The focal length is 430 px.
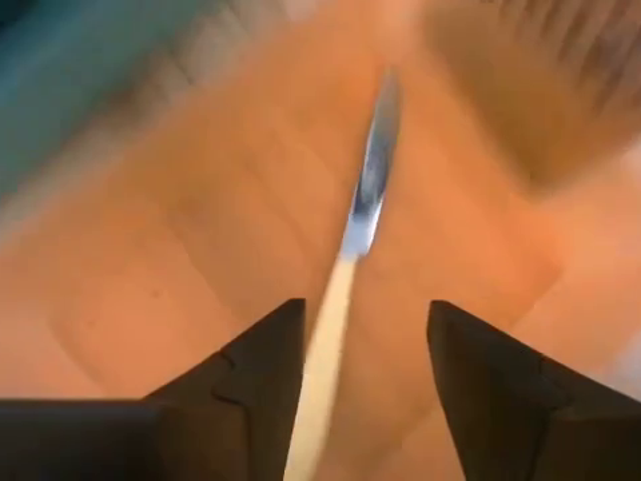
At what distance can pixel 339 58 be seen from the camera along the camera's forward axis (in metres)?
0.240

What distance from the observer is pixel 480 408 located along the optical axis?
0.077 metres

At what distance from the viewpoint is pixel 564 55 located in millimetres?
182

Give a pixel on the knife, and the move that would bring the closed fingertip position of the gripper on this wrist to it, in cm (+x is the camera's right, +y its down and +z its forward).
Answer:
(365, 201), offset (1.0, -4.0, 12.4)

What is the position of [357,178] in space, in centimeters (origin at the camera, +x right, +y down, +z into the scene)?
(2.0, -3.4, 23.4)

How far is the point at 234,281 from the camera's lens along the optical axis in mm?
224

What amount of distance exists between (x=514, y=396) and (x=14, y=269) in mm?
237

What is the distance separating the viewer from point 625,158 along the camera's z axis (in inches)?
9.81

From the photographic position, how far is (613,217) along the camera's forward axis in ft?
0.802

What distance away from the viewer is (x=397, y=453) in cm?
21.9

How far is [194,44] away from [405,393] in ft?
0.716

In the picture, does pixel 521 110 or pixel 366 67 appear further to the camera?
pixel 366 67

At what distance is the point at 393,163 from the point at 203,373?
7.51 inches

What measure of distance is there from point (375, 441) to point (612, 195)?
0.637 feet

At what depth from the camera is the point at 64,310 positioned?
0.217 m

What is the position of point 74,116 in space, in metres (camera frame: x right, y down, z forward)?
(-0.126, -0.063, 0.224)
